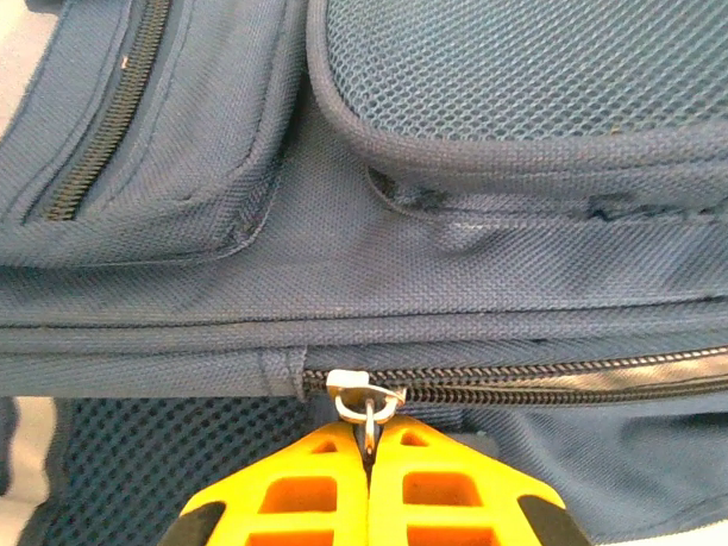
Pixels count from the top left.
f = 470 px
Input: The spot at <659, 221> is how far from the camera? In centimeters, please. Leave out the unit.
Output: 8.7
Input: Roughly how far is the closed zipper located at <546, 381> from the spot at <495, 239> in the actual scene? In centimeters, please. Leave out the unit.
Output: 2.9
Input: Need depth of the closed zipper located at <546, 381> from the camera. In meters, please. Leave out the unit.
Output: 0.090
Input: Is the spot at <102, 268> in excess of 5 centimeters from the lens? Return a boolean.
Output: True
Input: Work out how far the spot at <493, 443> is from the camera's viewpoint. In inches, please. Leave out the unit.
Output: 3.9
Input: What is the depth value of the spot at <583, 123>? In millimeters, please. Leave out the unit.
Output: 78
